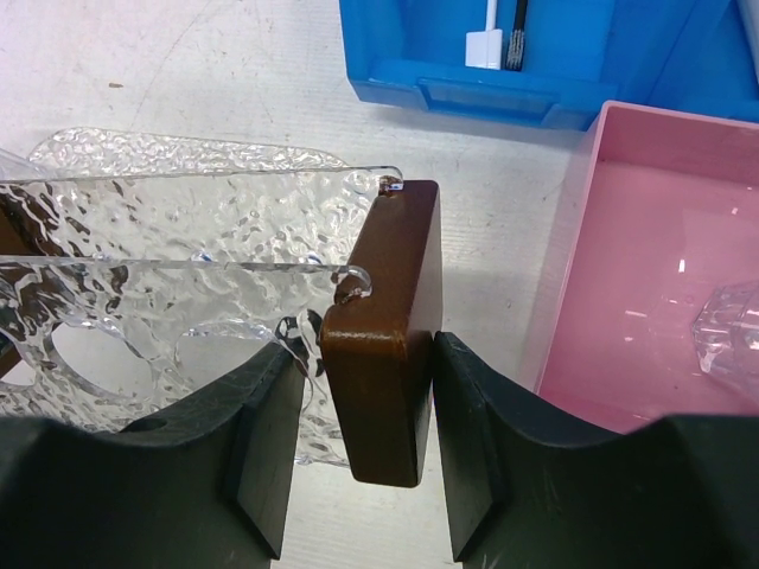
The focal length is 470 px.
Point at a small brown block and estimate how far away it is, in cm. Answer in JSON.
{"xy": [375, 337], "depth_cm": 9.3}
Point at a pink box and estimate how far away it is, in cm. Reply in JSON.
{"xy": [657, 222], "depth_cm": 26.9}
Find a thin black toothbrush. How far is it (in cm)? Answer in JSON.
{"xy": [515, 56], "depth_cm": 27.3}
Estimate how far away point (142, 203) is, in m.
0.160
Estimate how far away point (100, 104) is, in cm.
34.9
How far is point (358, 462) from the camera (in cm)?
12.1
